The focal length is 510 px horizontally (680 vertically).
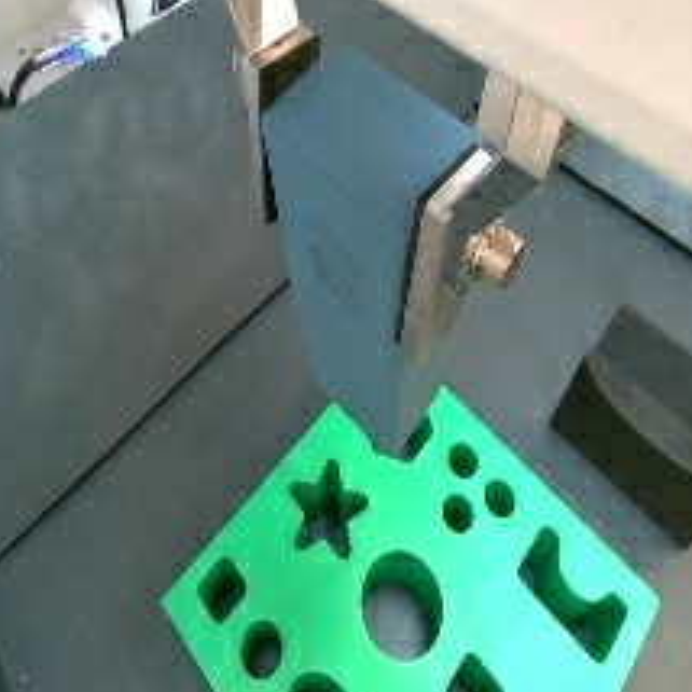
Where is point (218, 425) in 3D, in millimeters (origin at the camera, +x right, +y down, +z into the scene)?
(-111, 52, 434)

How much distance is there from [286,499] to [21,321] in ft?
0.742

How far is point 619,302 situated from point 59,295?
0.508 m

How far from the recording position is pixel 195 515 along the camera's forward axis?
396mm

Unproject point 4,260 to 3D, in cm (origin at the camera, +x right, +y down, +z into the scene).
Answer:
(-25.3, -4.8, 36.0)

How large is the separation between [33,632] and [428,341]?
36.8 cm

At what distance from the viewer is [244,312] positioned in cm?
48.0

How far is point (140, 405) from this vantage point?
1.401 feet

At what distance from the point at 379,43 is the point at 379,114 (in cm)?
51.1

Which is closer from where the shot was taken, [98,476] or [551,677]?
[551,677]

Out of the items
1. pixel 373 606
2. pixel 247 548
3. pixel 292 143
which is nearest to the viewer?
pixel 292 143

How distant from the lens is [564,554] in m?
0.343

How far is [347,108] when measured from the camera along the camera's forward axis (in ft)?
0.429

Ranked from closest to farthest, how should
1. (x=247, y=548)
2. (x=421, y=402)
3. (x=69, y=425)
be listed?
(x=421, y=402)
(x=247, y=548)
(x=69, y=425)

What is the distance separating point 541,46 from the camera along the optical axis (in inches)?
2.57

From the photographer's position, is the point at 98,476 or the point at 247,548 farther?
the point at 98,476

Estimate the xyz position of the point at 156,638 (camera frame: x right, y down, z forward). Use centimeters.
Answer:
(-13.7, 15.9, 35.4)

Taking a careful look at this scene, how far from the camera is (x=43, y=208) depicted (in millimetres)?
374

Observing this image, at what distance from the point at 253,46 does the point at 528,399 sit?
38.6 cm

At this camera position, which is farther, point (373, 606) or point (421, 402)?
point (373, 606)

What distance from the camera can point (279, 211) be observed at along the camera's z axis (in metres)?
0.151

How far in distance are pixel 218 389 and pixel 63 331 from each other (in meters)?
0.132

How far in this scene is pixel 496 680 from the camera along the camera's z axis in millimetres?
307
